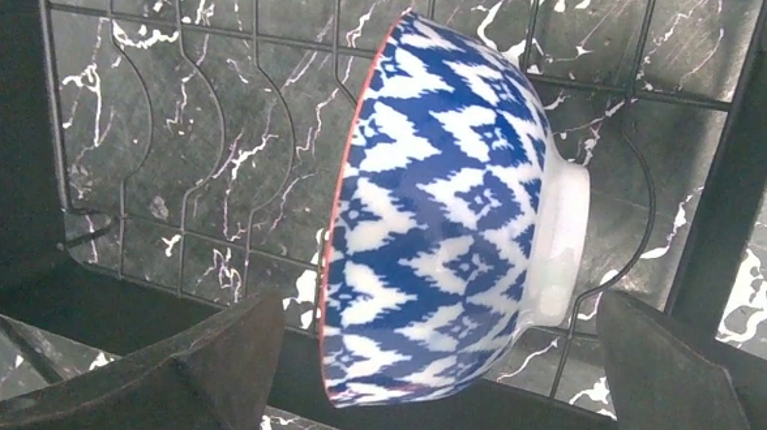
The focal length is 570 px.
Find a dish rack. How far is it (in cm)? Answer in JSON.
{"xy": [125, 228], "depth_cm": 30.1}
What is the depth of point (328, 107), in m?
0.24
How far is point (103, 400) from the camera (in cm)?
7.5
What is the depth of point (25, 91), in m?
0.24
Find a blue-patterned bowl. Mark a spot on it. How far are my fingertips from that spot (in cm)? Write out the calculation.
Where the fingertips would meet: pixel (417, 295), depth: about 14.9 cm
Blue-patterned bowl: pixel (459, 215), depth: about 12.1 cm
Forward = object depth - fingertip depth = 12.1 - 14.9 = -2.8 cm
Right of the fingertips: about 1.1 cm
Down from the fingertips: about -2.0 cm
Distance = sqrt(forward^2 + right^2 + down^2) = sqrt((-2.8)^2 + 1.1^2 + (-2.0)^2) = 3.6 cm
